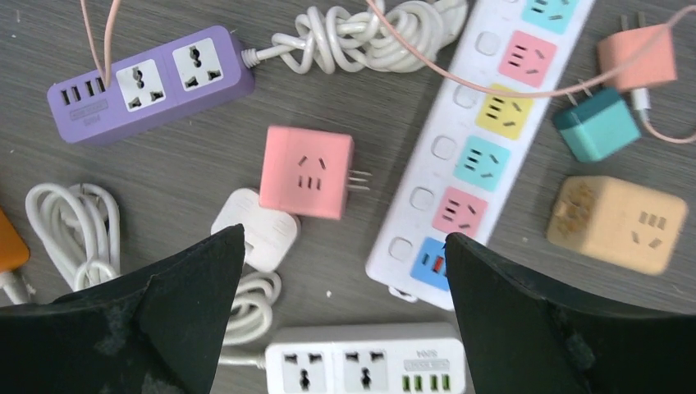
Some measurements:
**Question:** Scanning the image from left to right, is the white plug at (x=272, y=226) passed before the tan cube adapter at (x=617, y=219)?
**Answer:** Yes

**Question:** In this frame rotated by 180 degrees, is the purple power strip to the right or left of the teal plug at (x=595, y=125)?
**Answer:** Right

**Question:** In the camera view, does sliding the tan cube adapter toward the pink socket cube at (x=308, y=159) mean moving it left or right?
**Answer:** Left

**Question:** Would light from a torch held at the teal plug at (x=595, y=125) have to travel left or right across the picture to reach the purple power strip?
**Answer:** Left

